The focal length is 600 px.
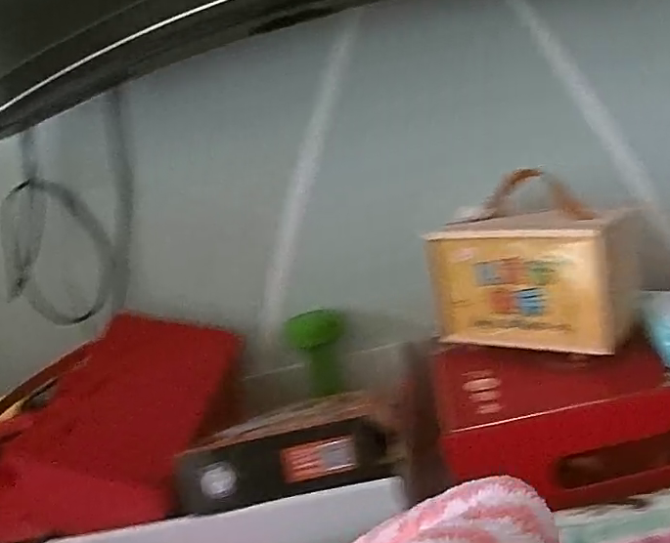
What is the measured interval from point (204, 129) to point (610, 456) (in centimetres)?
62.3

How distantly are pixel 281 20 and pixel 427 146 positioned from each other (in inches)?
9.65

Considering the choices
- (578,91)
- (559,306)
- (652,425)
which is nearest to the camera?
(652,425)

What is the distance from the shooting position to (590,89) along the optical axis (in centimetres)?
68.1

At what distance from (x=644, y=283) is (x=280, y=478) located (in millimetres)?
532

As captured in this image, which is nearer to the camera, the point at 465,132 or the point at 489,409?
the point at 489,409

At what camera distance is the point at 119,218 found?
0.810 metres

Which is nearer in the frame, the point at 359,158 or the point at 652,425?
the point at 652,425

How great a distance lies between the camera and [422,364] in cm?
77.9

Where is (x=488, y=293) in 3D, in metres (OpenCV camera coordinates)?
(0.166, 0.023, 0.641)

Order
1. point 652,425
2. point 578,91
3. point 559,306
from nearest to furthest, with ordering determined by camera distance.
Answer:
point 652,425, point 559,306, point 578,91

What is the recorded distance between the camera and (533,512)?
119 mm

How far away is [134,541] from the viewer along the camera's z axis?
53.8 centimetres

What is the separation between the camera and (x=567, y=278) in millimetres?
567

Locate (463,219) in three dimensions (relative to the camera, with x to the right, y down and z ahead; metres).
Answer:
(0.142, -0.061, 0.672)

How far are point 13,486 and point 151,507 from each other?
26.1 centimetres

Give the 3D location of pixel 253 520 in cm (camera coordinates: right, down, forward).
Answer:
(-8.1, 21.7, 51.0)

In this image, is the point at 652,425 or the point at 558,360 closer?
the point at 652,425

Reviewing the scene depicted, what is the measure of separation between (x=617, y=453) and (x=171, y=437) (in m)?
0.443

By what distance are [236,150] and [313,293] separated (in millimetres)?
216

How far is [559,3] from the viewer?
663 millimetres

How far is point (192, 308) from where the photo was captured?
2.707ft

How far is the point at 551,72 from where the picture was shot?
26.98 inches
